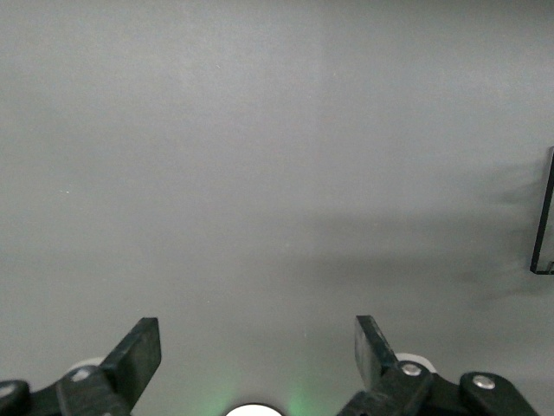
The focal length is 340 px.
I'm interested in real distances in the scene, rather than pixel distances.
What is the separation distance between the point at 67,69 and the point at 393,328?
715mm

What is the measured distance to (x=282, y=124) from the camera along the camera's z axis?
542 mm

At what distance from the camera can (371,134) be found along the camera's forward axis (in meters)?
0.545

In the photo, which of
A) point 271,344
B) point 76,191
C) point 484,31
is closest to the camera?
point 484,31

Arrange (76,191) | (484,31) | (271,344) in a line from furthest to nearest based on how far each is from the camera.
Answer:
(271,344) → (76,191) → (484,31)

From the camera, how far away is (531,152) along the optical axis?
1.805 feet

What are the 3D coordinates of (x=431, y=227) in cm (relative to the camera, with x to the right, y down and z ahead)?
(26.5, 2.7, 58.3)

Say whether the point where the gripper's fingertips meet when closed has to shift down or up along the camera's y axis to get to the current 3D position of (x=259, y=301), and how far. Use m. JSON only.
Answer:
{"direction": "down", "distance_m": 0.103}

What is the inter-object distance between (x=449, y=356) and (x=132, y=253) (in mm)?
631

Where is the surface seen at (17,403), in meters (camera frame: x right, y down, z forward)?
(-0.074, 0.054, 0.095)

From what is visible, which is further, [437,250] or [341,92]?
[437,250]

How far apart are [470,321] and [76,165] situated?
761mm

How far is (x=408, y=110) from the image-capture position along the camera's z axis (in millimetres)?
535

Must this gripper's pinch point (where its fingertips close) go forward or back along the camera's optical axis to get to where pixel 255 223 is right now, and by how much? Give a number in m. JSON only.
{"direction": "forward", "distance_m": 0.420}

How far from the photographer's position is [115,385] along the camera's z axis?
114 millimetres

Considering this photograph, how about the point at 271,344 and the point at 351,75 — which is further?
the point at 271,344

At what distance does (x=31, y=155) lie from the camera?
0.560m

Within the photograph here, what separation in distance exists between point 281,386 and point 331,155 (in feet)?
1.519

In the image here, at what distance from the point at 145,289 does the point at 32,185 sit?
263mm

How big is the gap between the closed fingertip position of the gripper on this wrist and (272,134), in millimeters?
426

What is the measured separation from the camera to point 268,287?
0.614 metres

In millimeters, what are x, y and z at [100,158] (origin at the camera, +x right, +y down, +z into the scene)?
(-300, -90, 560)

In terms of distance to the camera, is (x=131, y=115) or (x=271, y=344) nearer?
(x=131, y=115)

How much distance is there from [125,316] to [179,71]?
454 millimetres

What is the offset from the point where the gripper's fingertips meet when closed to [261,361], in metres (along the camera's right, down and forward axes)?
(-0.025, 0.231, 0.490)

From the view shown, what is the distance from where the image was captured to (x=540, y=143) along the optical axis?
54.6cm

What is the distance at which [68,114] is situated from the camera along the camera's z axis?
1.781 ft
